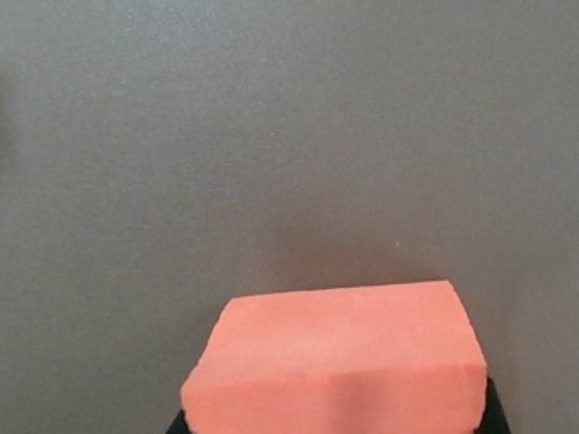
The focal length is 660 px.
is pixel 215,358 nearer to camera compared to pixel 48,222
Yes or no? Yes
depth of the orange cube @ 332,412
(in centimeters) Around 12.6 cm
Depth of pixel 273,82 from the viewer in centimeters? Around 18.0 cm
Of pixel 244,264 and pixel 389,394, which sits deeper in the scene? Pixel 244,264
So how far away from us is pixel 358,395 in this picture in centimeters? Around 12.5 cm
